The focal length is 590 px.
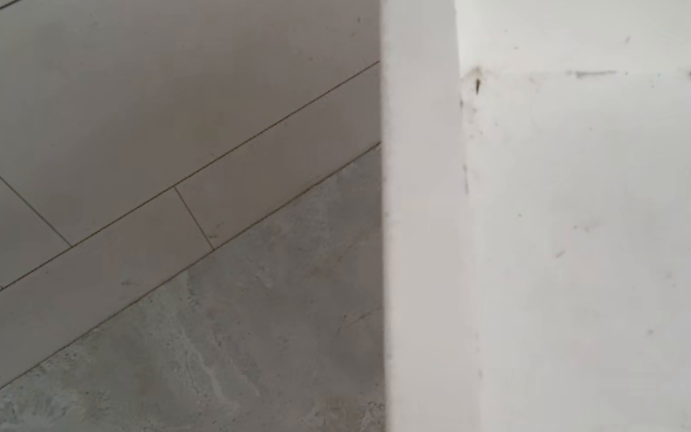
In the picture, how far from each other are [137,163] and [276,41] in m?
0.093

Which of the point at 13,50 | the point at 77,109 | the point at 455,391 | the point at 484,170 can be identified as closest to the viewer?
the point at 455,391

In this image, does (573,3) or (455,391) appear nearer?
(455,391)

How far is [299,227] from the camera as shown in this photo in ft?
1.349

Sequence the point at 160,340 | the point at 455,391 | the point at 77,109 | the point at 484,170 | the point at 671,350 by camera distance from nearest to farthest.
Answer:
the point at 455,391 → the point at 671,350 → the point at 484,170 → the point at 77,109 → the point at 160,340

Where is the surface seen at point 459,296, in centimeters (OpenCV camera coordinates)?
(1.9, 1.3, 9.5)

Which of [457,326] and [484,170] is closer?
[457,326]

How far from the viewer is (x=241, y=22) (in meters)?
0.323

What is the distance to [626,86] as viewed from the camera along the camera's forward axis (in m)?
0.145

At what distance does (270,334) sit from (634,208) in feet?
0.925

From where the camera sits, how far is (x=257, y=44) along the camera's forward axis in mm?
337

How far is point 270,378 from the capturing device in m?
0.365

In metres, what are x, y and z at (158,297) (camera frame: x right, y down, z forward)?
(-0.112, 0.051, 0.398)

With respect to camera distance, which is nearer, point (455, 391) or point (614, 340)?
point (455, 391)

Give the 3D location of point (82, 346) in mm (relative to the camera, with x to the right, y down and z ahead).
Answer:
(-153, 76, 387)

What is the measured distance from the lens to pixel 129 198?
1.151 ft

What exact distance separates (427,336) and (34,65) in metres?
0.244

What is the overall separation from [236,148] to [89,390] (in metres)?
0.158

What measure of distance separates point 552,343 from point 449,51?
5.9 centimetres

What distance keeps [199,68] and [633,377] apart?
0.882 ft

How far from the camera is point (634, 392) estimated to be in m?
0.108

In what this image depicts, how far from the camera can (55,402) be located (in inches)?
14.66

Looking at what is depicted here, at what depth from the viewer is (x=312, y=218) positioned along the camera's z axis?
0.413 m
